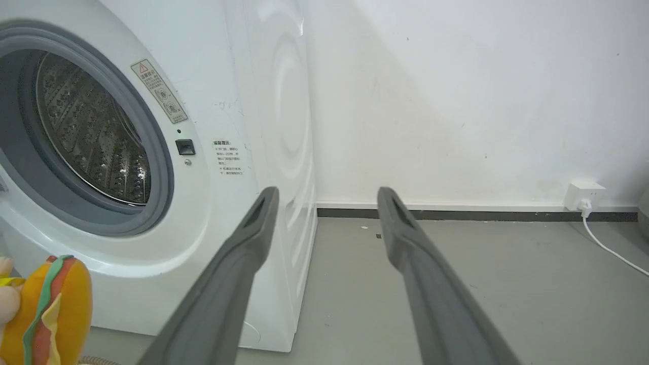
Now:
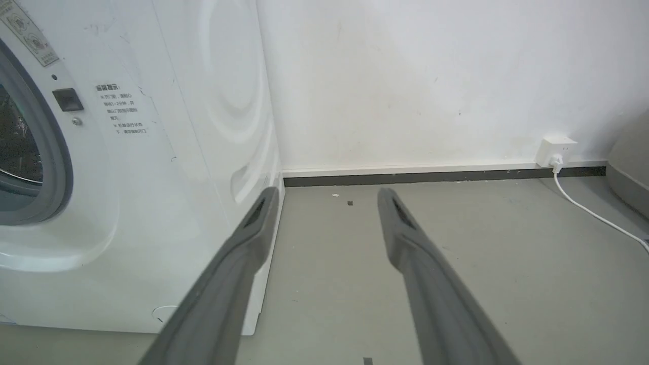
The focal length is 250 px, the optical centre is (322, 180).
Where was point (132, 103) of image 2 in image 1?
[236, 154]
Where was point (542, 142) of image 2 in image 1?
[570, 186]
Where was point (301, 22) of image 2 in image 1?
[343, 77]
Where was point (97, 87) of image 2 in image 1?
[214, 142]
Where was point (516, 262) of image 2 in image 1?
[543, 304]
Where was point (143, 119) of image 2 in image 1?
[242, 165]
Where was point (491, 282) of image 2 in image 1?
[518, 322]
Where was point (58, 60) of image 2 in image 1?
[185, 120]
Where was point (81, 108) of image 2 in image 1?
[193, 153]
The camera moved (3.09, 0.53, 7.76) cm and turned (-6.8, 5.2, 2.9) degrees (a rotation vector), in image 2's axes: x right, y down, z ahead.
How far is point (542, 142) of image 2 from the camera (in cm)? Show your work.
In image 1: (570, 186)
Lens distortion: too large to triangulate
Estimated depth ≈ 80.1 cm
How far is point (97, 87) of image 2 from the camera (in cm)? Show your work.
In image 1: (214, 142)
Lens distortion: too large to triangulate
Estimated depth ≈ 20.7 cm
